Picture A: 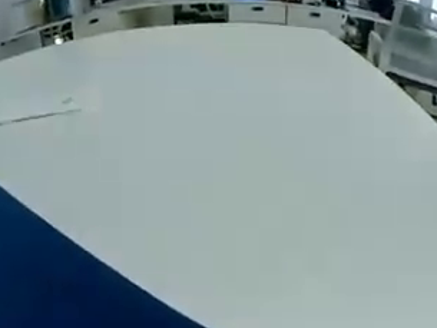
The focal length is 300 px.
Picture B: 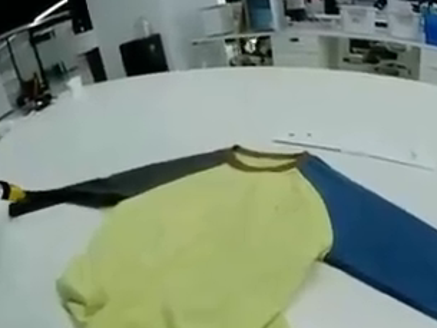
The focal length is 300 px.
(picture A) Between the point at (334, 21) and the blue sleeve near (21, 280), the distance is 230.0 cm.
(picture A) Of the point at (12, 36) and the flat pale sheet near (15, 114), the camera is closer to the flat pale sheet near (15, 114).
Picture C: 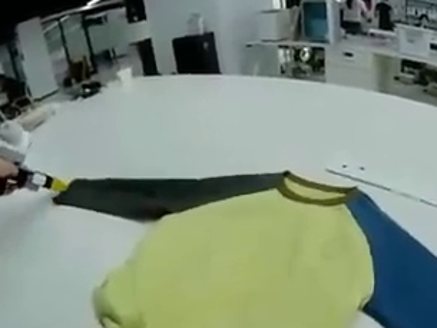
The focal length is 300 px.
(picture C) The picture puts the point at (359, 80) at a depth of 216.2 cm.
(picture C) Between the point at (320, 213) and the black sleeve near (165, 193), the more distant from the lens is the black sleeve near (165, 193).
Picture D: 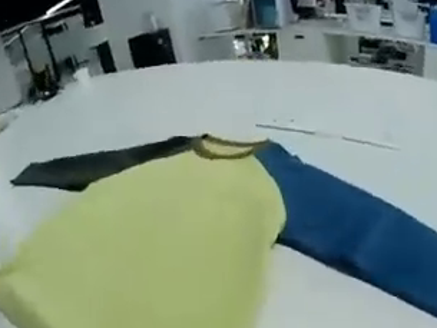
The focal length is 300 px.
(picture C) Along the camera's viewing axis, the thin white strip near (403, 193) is 43.5 cm out.
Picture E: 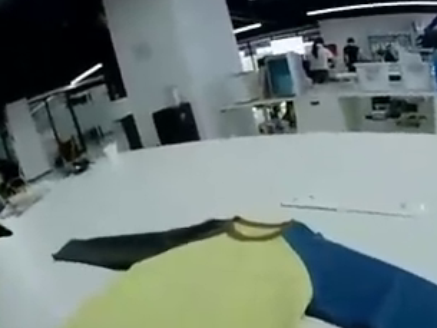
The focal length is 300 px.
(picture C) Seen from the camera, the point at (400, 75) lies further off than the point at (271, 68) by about 51.3 cm.
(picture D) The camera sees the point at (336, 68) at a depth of 94.3 cm.
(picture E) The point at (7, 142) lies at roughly 520.3 cm from the camera.
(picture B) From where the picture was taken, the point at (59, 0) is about 464.3 cm away.
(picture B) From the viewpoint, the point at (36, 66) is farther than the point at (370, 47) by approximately 118.8 cm.
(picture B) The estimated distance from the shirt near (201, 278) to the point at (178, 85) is 88.3 cm.
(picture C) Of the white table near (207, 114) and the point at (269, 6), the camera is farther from the point at (269, 6).
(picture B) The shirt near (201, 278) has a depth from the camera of 30.1 cm.
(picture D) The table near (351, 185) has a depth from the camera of 37.6 cm.
